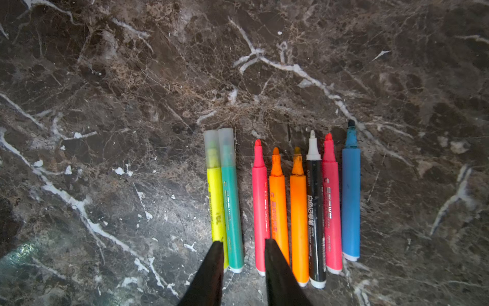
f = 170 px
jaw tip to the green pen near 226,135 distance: 9.9 cm
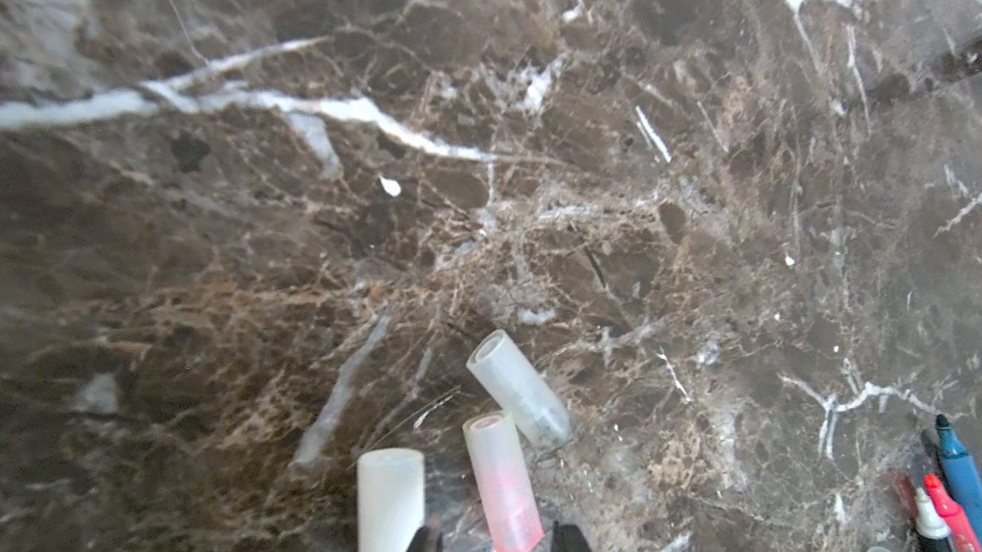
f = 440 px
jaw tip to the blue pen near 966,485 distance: 35.2 cm
